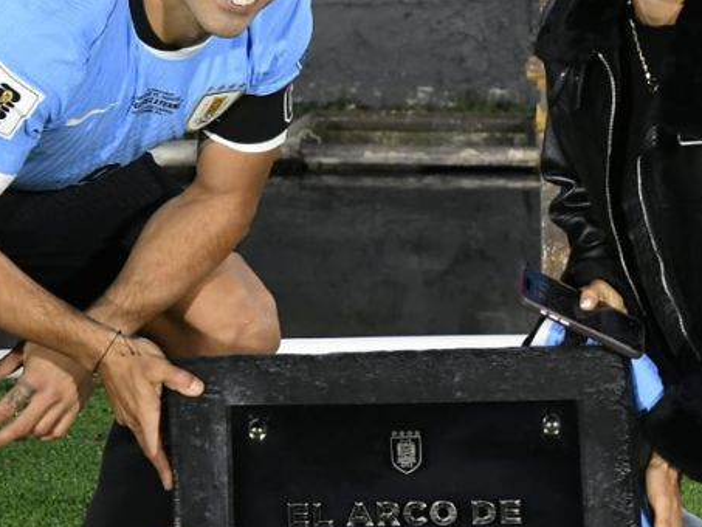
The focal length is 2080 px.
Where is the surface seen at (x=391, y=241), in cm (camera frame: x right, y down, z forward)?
(14, -8, 742)

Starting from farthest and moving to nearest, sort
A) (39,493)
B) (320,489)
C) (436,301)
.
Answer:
1. (436,301)
2. (39,493)
3. (320,489)

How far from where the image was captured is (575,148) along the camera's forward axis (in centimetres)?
321

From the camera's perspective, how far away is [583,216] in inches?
130

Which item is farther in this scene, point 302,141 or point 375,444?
point 302,141

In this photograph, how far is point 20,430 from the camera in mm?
3074

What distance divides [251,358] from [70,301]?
2.48 ft

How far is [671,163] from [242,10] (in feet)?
2.20

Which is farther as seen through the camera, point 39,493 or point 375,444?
point 39,493

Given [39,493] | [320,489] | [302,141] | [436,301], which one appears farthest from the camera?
[302,141]

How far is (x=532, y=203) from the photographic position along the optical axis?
7.69 metres

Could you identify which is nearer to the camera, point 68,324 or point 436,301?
point 68,324

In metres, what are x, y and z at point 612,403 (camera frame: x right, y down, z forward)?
(0.36, 0.19, 2.85)

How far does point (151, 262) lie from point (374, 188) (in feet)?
15.4

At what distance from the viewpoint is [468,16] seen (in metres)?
8.92

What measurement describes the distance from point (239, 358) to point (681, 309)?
2.31 ft

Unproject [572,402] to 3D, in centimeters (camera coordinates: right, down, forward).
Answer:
(31, 19, 286)

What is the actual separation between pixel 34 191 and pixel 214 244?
1.02ft

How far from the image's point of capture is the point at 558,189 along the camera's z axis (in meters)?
3.39

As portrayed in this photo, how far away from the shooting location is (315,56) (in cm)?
898

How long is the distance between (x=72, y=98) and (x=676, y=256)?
934 millimetres

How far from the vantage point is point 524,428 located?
287cm

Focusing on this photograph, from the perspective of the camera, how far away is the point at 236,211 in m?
3.43
